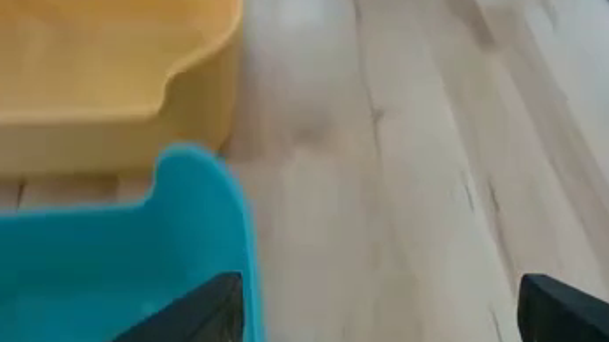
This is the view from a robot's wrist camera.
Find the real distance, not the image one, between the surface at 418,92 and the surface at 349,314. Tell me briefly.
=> roughly 0.146 m
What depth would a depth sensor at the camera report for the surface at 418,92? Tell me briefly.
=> Close to 0.327 m.
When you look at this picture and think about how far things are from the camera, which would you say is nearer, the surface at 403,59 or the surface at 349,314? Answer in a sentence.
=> The nearer one is the surface at 349,314.
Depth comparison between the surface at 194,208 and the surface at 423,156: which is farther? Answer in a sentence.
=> That's the surface at 423,156.
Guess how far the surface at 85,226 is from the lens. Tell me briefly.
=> Somewhere near 0.210 m.
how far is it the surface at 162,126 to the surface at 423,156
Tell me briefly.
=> Around 0.133 m.
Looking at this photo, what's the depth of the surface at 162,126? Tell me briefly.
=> Approximately 0.244 m.
